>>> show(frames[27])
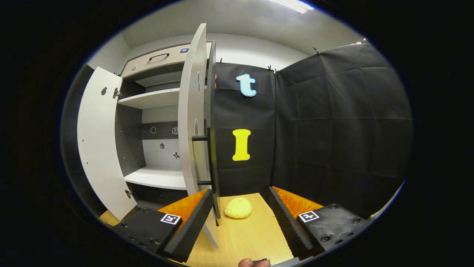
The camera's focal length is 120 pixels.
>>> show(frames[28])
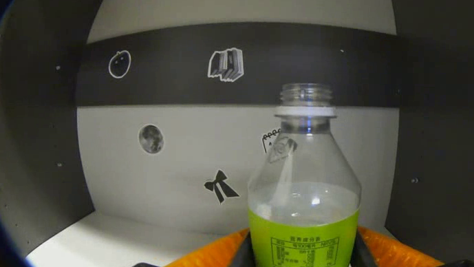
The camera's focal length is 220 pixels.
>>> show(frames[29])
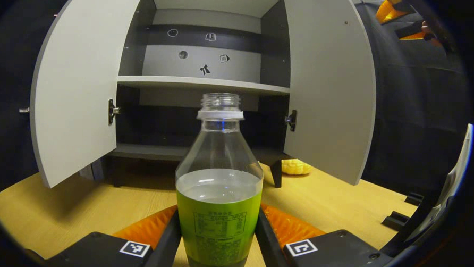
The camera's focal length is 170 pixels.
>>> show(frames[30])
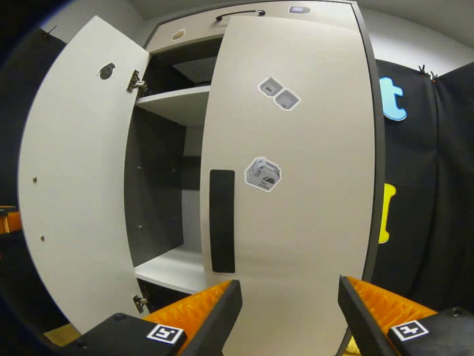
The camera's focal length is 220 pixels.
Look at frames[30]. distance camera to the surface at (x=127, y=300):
37.2 cm
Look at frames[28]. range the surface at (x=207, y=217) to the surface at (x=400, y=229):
25.5 cm
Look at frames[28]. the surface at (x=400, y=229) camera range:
19.8 cm
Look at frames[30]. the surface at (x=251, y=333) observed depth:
30.5 cm
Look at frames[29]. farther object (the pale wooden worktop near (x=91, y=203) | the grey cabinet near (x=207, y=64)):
the grey cabinet
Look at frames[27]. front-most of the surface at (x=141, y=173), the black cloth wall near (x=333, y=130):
the surface at (x=141, y=173)
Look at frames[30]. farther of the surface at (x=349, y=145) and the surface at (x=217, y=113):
the surface at (x=217, y=113)
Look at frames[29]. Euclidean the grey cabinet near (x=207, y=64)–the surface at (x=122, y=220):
64.9 cm
